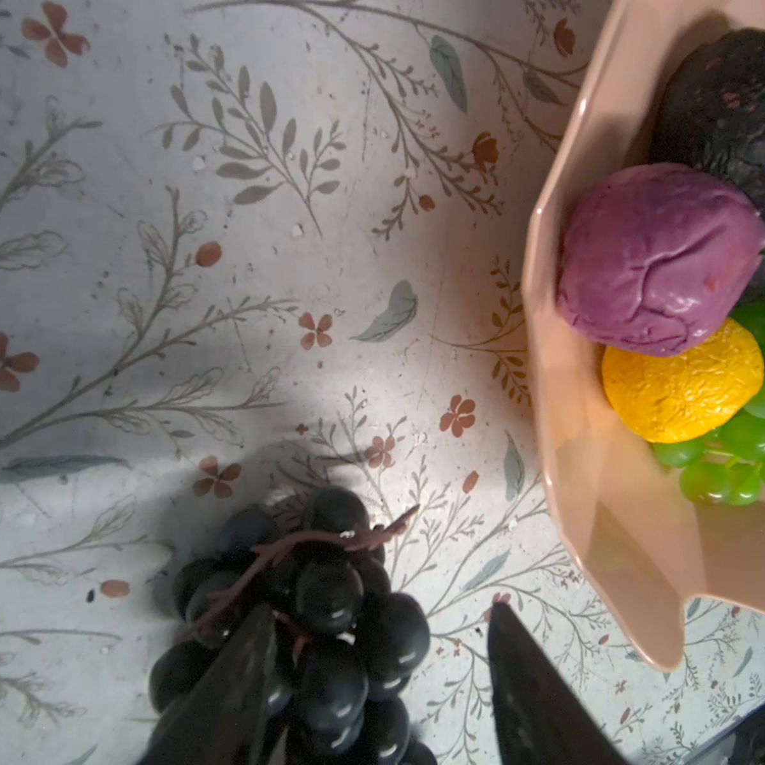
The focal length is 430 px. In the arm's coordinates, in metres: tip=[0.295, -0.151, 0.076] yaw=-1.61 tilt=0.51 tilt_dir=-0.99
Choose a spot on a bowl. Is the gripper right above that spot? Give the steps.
Bowl: pixel (660, 551)
Going straight down, the gripper lands at: (348, 589)
Error right in the picture ≈ 0.134 m
Error up in the picture ≈ -0.026 m (as if seen from straight overhead; perspective puts the point's pixel above the landing spot)
Picture right, in the arm's axes = (cos(yaw), sin(yaw)) = (cos(-1.61), sin(-1.61)) = (-0.039, -0.999)
Picture up, in the arm's axes = (-sin(yaw), cos(yaw)) = (0.999, -0.039)
Move = error right × picture right + error up × picture up = 0.134 × (-0.039, -0.999) + (-0.026) × (0.999, -0.039) = (-0.031, -0.133) m
Target = tip + move = (0.295, -0.151) + (-0.031, -0.133) = (0.264, -0.284) m
Length of the move = √((-0.031)² + (-0.133)²) = 0.137 m
Lined up (within 0.02 m)? 0.137 ≥ 0.02, so no
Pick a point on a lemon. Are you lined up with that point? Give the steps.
Lemon: pixel (673, 396)
Going straight down, the gripper lands at: (348, 589)
Error right in the picture ≈ 0.133 m
Error up in the picture ≈ 0.033 m
Picture right, in the arm's axes = (cos(yaw), sin(yaw)) = (cos(-1.61), sin(-1.61)) = (-0.039, -0.999)
Picture up, in the arm's axes = (-sin(yaw), cos(yaw)) = (0.999, -0.039)
Move = error right × picture right + error up × picture up = 0.133 × (-0.039, -0.999) + 0.033 × (0.999, -0.039) = (0.028, -0.134) m
Target = tip + move = (0.295, -0.151) + (0.028, -0.134) = (0.323, -0.285) m
Length of the move = √(0.028² + (-0.134)²) = 0.137 m
Lined up (within 0.02 m)? 0.137 ≥ 0.02, so no
